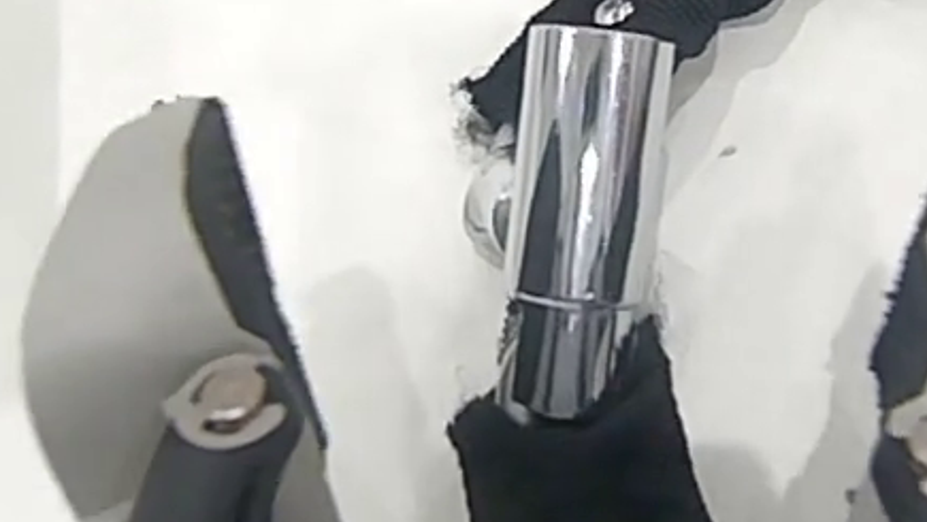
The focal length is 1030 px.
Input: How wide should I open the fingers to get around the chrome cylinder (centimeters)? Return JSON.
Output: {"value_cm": 1.7}
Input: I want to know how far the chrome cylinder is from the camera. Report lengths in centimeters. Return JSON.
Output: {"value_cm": 11.5}
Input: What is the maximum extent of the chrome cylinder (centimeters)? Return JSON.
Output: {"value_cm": 4.5}
